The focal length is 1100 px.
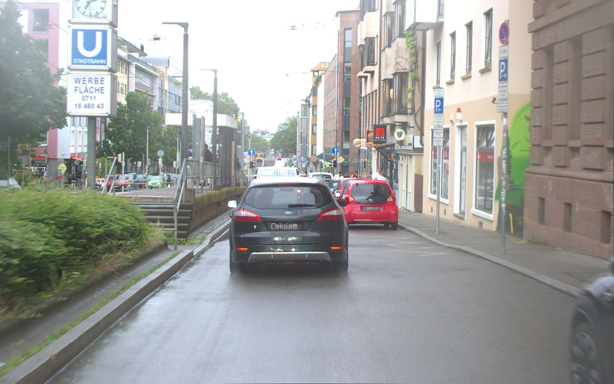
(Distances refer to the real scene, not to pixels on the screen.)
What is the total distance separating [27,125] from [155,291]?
57841 mm

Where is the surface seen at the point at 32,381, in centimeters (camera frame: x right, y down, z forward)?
(-186, 132, 749)

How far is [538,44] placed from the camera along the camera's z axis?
1067 inches

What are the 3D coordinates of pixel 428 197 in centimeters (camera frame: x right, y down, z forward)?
(495, 40, 4414)

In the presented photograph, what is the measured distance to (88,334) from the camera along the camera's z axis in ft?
31.8

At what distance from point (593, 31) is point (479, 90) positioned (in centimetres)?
1257

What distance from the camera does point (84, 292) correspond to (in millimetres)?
11400

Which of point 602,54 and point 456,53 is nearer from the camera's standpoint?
point 602,54

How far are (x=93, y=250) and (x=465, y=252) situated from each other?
9087mm

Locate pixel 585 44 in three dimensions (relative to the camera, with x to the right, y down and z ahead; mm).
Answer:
(5392, -2747, 21073)

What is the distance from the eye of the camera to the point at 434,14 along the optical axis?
3780 centimetres

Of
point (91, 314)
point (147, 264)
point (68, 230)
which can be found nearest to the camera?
point (91, 314)

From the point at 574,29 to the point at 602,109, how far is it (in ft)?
8.19

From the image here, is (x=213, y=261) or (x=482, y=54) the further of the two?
(x=482, y=54)

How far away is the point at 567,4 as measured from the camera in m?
22.0

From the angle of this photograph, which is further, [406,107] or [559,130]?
[406,107]

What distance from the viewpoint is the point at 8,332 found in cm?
873

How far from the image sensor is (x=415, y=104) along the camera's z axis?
48.1 meters

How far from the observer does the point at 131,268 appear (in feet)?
48.3

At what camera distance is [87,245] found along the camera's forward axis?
42.6 feet

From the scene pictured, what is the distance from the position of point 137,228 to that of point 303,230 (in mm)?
2510

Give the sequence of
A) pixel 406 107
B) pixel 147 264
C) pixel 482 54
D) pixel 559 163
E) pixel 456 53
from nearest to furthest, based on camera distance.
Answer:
pixel 147 264, pixel 559 163, pixel 482 54, pixel 456 53, pixel 406 107

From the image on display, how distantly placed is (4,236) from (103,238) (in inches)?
151
